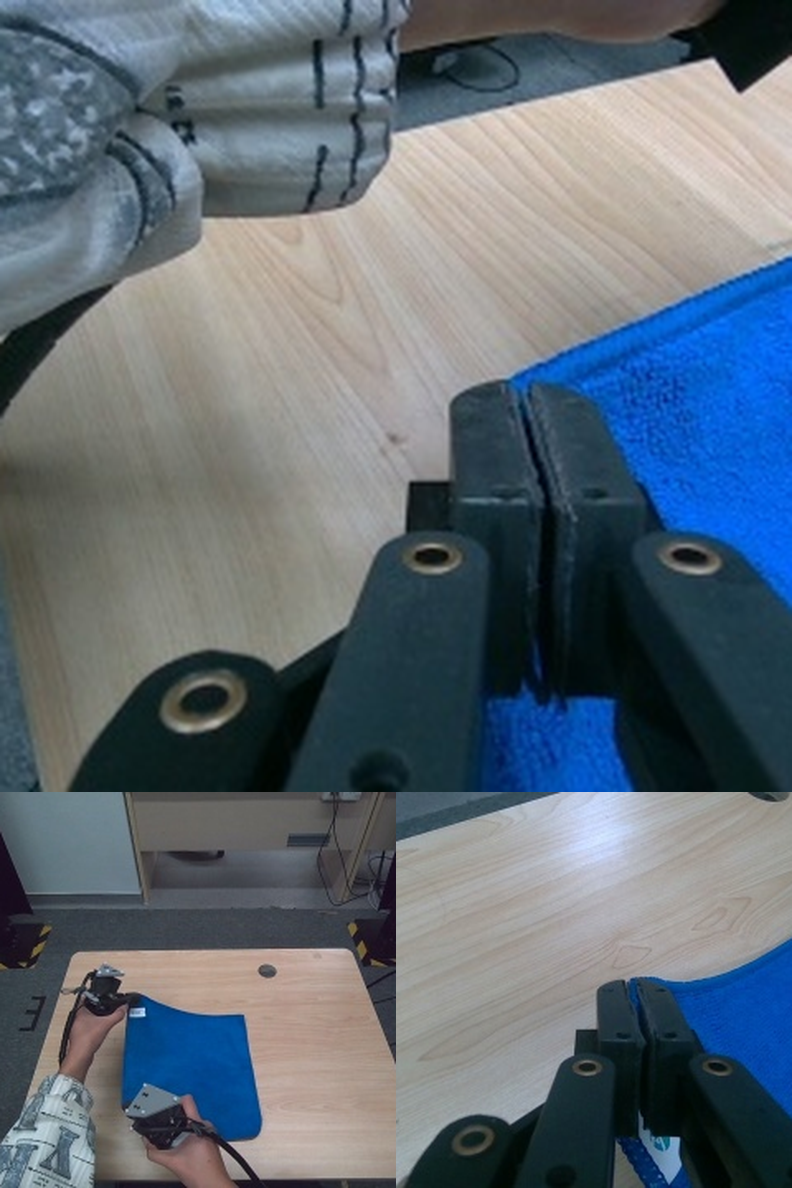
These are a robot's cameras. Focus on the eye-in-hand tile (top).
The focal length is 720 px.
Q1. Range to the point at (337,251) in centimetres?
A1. Approx. 29.5 cm

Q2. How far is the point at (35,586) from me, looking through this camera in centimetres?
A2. Approx. 20.4 cm

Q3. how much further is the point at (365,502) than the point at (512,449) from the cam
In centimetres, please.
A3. Approx. 13.3 cm

